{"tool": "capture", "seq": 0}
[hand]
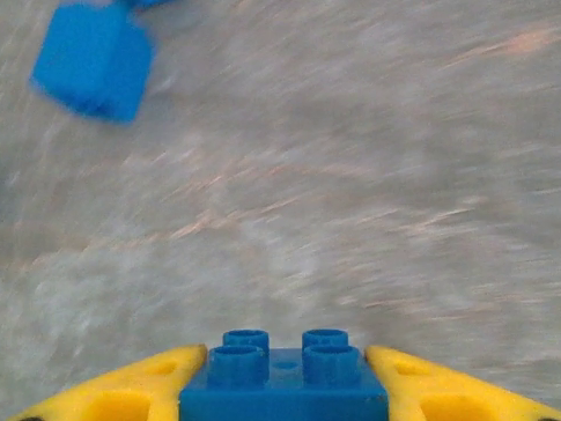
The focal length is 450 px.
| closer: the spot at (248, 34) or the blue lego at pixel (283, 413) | the blue lego at pixel (283, 413) |
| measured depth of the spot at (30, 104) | 0.219 m |
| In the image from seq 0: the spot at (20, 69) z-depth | 0.225 m |
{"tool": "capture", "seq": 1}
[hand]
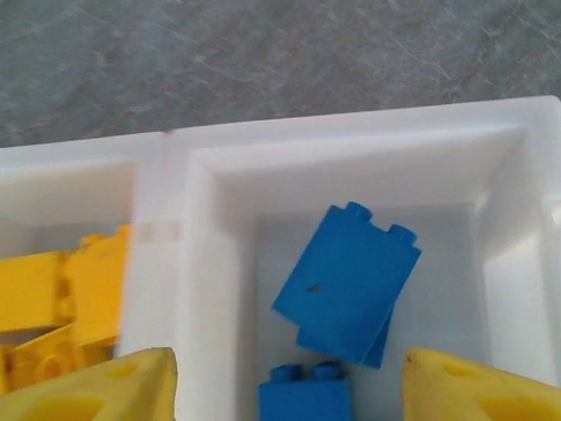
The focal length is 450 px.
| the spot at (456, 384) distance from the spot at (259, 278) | 0.140 m |
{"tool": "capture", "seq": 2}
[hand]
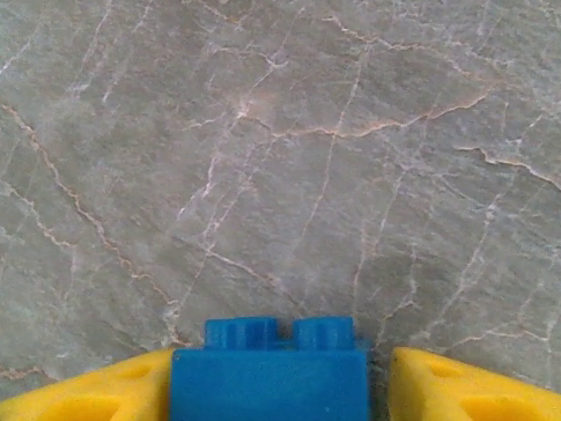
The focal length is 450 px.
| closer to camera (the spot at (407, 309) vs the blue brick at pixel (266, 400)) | the blue brick at pixel (266, 400) |
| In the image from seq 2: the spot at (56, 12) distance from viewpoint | 0.138 m |
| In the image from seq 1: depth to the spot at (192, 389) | 0.136 m |
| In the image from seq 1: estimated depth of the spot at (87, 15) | 0.283 m |
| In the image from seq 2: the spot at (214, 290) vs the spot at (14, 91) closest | the spot at (214, 290) |
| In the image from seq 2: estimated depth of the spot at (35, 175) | 0.127 m |
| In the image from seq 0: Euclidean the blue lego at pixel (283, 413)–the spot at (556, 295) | 0.138 m |
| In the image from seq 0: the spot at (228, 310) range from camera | 0.182 m |
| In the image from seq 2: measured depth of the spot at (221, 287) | 0.108 m |
